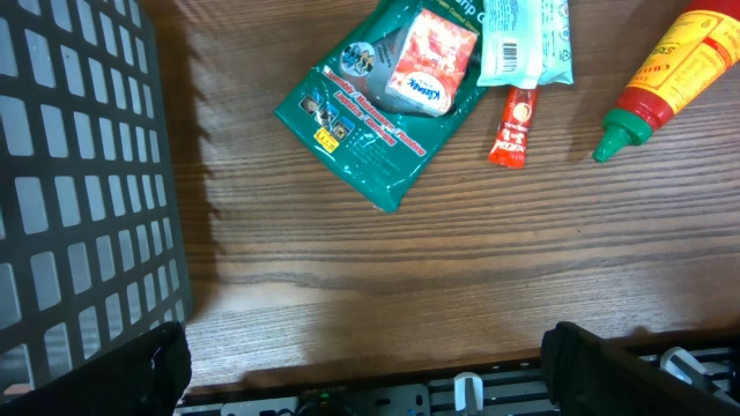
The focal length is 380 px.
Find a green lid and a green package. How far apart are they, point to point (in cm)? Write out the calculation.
Green lid: pixel (628, 131), depth ≈ 32.0 cm
Green package: pixel (376, 109), depth ≈ 32.8 cm
Offset across the image ≈ 21.8 cm
Depth offset = 32.8 - 32.0 = 0.8 cm
Straight-line distance = √(offset across the image² + depth offset²) = √(21.8² + 0.8²) = 21.8 cm
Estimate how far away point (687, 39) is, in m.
0.298
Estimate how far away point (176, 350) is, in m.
0.090
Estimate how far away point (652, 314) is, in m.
0.375
